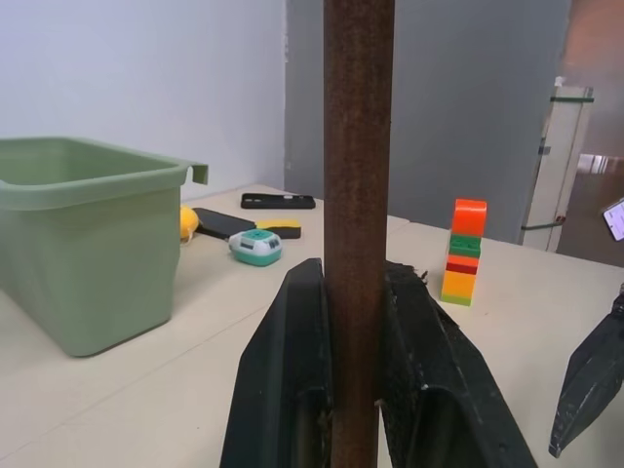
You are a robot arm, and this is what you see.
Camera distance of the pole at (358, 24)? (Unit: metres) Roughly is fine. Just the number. 0.06
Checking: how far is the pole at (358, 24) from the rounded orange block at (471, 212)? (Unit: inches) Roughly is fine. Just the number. 14
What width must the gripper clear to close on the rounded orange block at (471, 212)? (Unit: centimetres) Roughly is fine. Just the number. 3
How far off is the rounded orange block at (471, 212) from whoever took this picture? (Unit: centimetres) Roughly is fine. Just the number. 39
